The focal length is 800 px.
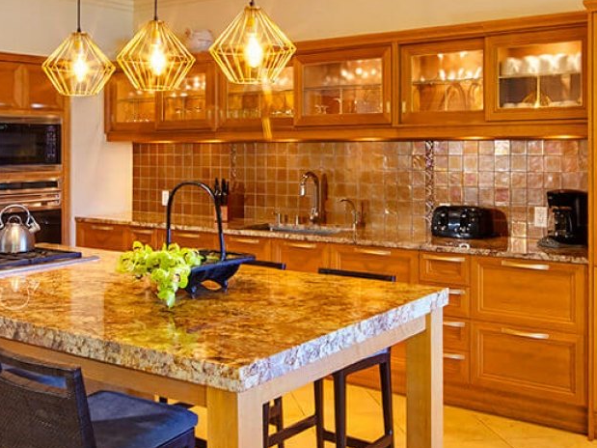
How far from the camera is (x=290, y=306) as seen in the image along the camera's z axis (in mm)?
2533

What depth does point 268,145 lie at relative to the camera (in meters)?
5.71

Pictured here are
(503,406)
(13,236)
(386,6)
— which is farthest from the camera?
(386,6)

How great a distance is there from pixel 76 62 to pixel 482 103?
232cm

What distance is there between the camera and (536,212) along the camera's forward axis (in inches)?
184

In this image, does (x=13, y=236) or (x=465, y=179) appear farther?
(x=465, y=179)

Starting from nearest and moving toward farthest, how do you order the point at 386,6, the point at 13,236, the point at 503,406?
the point at 13,236, the point at 503,406, the point at 386,6

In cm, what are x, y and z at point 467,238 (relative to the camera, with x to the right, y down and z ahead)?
(96, 8, 469)

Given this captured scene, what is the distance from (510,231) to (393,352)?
984 millimetres

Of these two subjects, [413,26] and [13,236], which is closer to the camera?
[13,236]

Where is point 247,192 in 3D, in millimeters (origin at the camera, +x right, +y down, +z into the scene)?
(-379, -225, 5801)

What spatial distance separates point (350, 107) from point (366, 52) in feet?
1.11

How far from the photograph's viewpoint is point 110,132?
6.08m

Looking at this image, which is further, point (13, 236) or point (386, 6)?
point (386, 6)

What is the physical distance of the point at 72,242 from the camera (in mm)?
5902

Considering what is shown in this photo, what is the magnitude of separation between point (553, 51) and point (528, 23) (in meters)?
0.19

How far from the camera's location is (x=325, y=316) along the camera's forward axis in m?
2.38

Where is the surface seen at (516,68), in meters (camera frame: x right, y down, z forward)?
(1.14, -0.82, 4.39)

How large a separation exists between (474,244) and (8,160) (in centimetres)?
314

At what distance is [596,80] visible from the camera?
12.5 feet

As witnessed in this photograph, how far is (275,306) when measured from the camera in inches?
99.6

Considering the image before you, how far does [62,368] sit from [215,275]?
971 millimetres

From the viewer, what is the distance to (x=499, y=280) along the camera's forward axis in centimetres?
423
